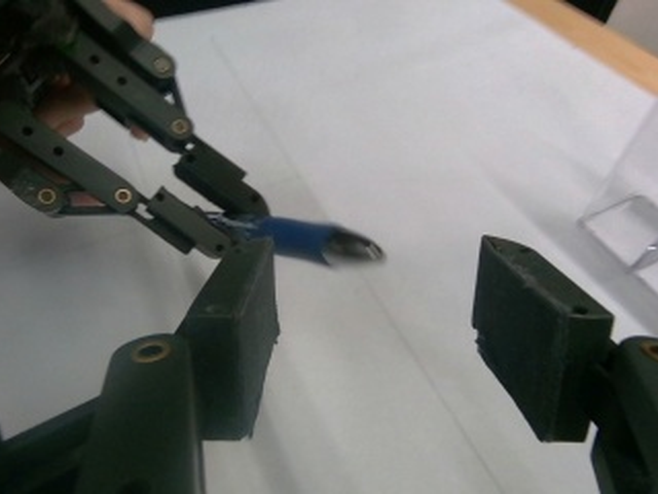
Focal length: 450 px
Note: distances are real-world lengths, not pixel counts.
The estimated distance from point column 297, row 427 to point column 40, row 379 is 12.3 centimetres.
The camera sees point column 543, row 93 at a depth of 35.6 centimetres.
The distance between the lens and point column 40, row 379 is 21.0 centimetres.
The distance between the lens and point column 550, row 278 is 7.8 centimetres.
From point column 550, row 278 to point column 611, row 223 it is 21.1 centimetres.
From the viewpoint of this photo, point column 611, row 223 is 25.0 centimetres away.
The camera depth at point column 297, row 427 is 20.0 centimetres.
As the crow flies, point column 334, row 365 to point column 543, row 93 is 28.5 centimetres.
